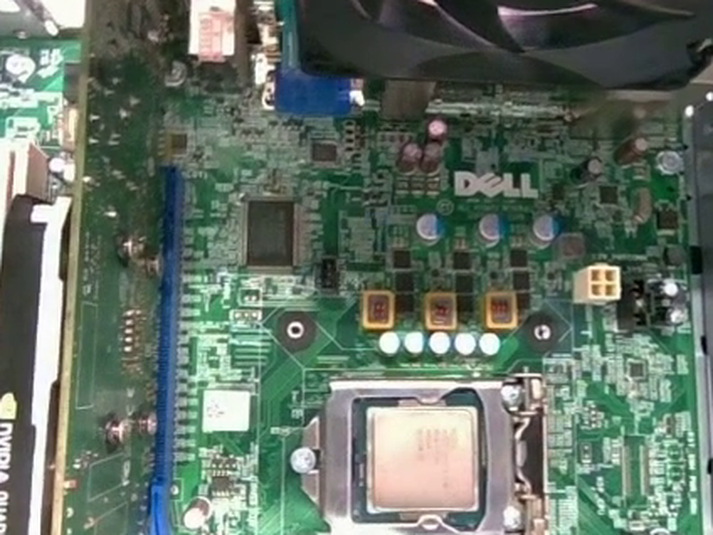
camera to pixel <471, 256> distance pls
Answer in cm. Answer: 20.6 cm
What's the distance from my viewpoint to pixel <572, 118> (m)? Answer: 0.211 m
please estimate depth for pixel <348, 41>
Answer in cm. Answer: 14.7 cm
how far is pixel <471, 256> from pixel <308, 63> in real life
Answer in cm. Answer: 8.3 cm
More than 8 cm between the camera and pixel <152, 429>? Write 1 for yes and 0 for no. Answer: 1
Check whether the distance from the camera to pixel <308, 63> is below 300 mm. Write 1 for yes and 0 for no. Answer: 1
